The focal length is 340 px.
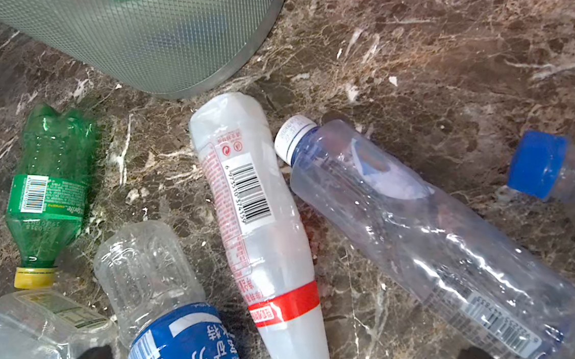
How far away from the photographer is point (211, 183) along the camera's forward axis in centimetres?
23.2

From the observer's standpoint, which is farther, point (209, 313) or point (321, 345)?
point (209, 313)

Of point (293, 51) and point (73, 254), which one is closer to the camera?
point (293, 51)

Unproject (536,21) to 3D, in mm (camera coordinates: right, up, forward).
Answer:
(161, 95, 222)

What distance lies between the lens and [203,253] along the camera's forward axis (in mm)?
288

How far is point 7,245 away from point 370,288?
16.27 inches

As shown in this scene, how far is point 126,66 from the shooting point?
0.879 ft

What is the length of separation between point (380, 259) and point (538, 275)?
7.0cm

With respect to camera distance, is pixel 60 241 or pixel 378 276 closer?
pixel 378 276

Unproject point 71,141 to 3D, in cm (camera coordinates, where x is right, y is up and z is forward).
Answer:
(-21.2, 3.5, 33.0)

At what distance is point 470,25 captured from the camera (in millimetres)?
238

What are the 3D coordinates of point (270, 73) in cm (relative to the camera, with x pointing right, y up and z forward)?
(-1.5, 8.6, 29.6)

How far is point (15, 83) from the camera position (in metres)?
0.46

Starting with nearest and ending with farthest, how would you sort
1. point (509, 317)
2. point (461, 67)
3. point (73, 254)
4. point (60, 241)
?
point (509, 317)
point (461, 67)
point (60, 241)
point (73, 254)

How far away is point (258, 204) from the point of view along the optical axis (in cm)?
21.4

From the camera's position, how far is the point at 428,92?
24.0 cm

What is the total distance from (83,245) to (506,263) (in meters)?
0.36

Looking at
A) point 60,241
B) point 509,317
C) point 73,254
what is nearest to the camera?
point 509,317

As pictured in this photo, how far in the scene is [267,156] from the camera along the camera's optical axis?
22.9cm

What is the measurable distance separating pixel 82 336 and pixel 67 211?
0.362 feet

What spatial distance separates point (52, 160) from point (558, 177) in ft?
1.24

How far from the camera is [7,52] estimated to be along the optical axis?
1.580ft

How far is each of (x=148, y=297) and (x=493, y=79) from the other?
10.37 inches
